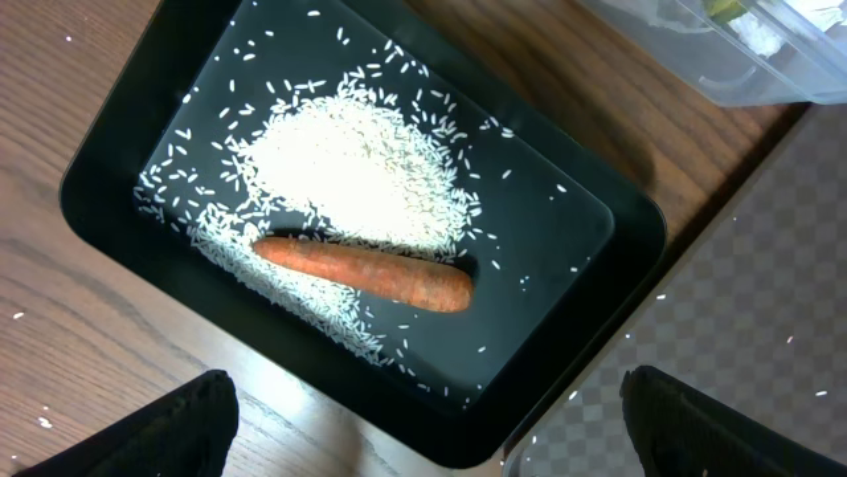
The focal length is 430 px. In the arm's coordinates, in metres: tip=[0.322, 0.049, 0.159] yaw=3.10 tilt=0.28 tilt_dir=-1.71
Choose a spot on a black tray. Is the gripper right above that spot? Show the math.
Black tray: at (551, 323)
Spot straight below the gripper: (417, 246)
Gap right in the image: about 0.082 m
Gap up in the image: about -0.048 m
Image right, in the arm's axes = (cos(yaw), sin(yaw)) = (cos(3.10), sin(3.10)) = (-0.999, 0.042)
Image up, in the arm's axes = (-sin(yaw), cos(yaw)) = (-0.042, -0.999)
Move = gap right * image right + gap up * image up = 0.082 * (-0.999, 0.042) + (-0.048) * (-0.042, -0.999) = (-0.080, 0.051) m
Goal = tip + move = (0.322, 0.049) + (-0.080, 0.051) = (0.242, 0.100) m
Distance to move = sqrt((-0.080)^2 + 0.051^2) = 0.095 m
Lined up (within 0.02 m)? 0.095 >= 0.02, so no
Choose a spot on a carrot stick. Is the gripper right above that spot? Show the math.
Carrot stick: at (428, 285)
Spot straight below the gripper: (417, 246)
Gap right in the image: about 0.006 m
Gap up in the image: about -0.018 m
Image right, in the arm's axes = (cos(yaw), sin(yaw)) = (cos(3.10), sin(3.10)) = (-0.999, 0.042)
Image up, in the arm's axes = (-sin(yaw), cos(yaw)) = (-0.042, -0.999)
Move = gap right * image right + gap up * image up = 0.006 * (-0.999, 0.042) + (-0.018) * (-0.042, -0.999) = (-0.005, 0.018) m
Goal = tip + move = (0.322, 0.049) + (-0.005, 0.018) = (0.317, 0.067) m
Distance to move = sqrt((-0.005)^2 + 0.018^2) = 0.019 m
Lined up (within 0.02 m)? 0.019 < 0.02, so yes
